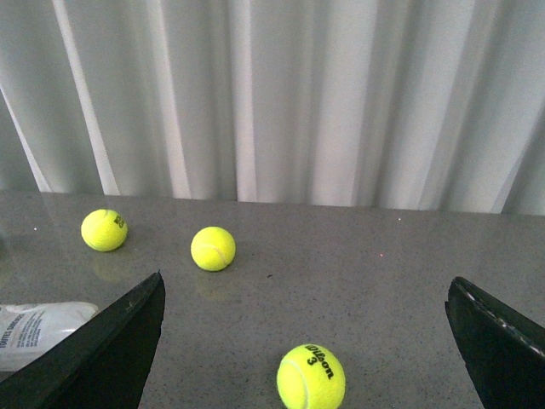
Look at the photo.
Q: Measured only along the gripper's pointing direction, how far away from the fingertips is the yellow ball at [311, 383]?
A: 115 mm
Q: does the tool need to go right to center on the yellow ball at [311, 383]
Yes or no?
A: Yes
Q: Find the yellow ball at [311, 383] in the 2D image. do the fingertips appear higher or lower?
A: Higher
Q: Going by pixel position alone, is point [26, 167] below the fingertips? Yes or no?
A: No
